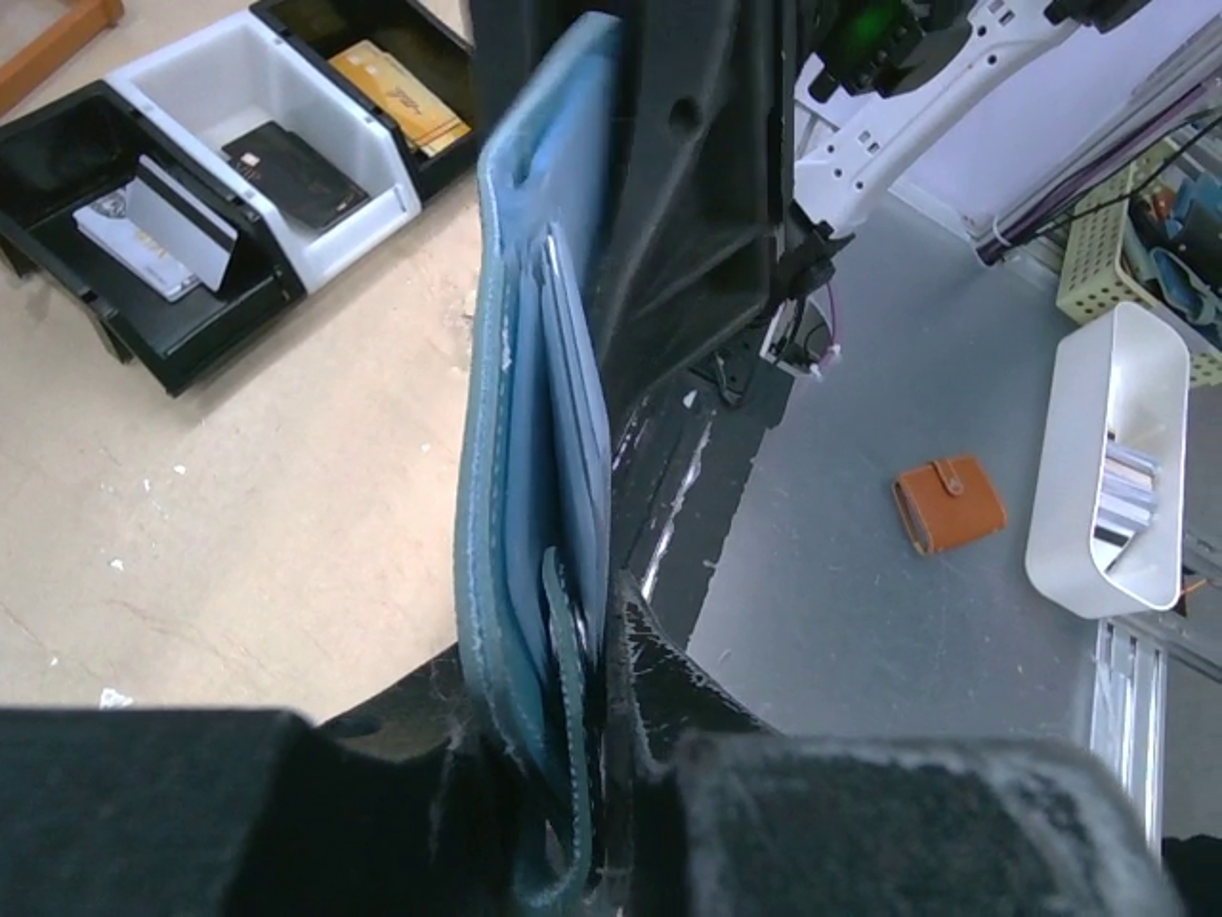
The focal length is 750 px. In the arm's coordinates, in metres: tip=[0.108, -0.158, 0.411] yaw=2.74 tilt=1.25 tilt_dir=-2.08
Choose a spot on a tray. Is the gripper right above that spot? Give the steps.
Tray: at (117, 327)
Where the gripper would land: (419, 724)
Gap right in the picture ≈ -0.208 m
Gap up in the picture ≈ 0.219 m
Picture right, in the arm's axes = (cos(yaw), sin(yaw)) = (cos(2.74), sin(2.74)) = (-0.920, 0.391)
Picture up, in the arm's axes = (-sin(yaw), cos(yaw)) = (-0.391, -0.920)
Move = gap right * picture right + gap up * picture up = -0.208 * (-0.920, 0.391) + 0.219 * (-0.391, -0.920) = (0.106, -0.283) m
Goal = tip + move = (0.108, -0.158) + (0.106, -0.283) = (0.214, -0.441) m
Distance to move = sqrt(0.106^2 + (-0.283)^2) = 0.302 m
Lined up (within 0.02 m)? 0.302 >= 0.02, so no
